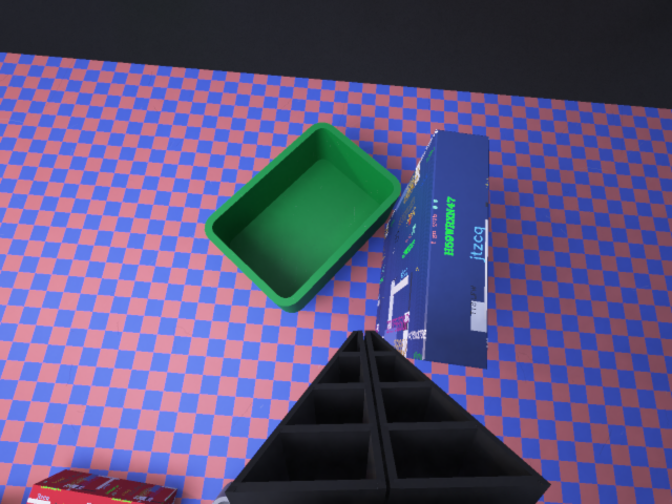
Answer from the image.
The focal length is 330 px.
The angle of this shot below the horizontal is 74°.
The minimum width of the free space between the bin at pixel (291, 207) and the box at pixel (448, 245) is 0.5 cm.
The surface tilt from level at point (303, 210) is 0°.
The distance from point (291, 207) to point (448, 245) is 20.9 cm.
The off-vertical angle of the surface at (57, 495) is 89°.
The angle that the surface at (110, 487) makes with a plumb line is 0°.
